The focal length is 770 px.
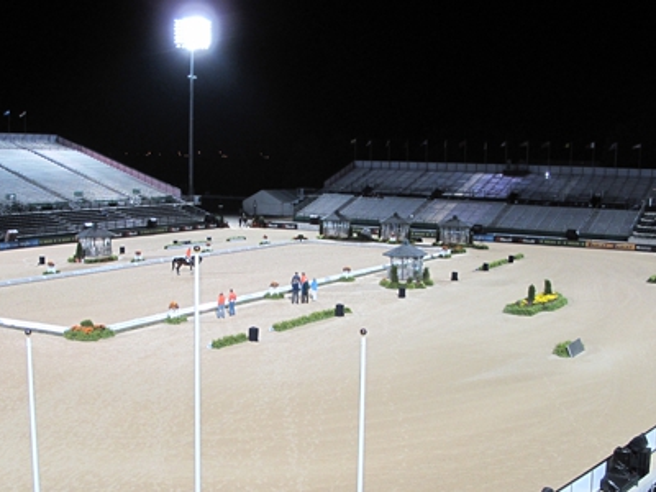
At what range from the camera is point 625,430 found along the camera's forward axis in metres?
17.6

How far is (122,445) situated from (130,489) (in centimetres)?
233

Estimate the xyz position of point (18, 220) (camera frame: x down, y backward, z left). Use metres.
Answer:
(-2.00, -59.33, 24.34)

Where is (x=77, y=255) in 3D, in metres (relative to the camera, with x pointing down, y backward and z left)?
(0.56, -46.57, 15.37)

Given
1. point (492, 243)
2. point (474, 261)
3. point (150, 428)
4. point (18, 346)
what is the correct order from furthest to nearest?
point (492, 243) → point (474, 261) → point (18, 346) → point (150, 428)

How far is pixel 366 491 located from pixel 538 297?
21.8 meters

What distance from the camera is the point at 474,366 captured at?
75.5ft

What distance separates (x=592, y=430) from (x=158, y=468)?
955 centimetres

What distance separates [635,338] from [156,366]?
16514 millimetres

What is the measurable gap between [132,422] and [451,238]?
4495 centimetres

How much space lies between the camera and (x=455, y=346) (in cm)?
2557

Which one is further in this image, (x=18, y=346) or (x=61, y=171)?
(x=61, y=171)

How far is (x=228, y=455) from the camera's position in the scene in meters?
15.6

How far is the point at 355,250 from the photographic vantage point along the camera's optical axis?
2252 inches

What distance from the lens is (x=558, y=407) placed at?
19268 mm

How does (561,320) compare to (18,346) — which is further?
(561,320)

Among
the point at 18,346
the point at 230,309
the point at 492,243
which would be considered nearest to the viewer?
the point at 18,346

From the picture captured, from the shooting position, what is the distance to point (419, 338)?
1051 inches

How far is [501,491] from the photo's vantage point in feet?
46.1

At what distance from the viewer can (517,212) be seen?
248ft

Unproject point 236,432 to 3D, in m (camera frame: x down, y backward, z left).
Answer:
(4.09, -16.90, 2.01)

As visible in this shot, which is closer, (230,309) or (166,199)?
(230,309)

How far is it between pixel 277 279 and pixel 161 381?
1970 centimetres
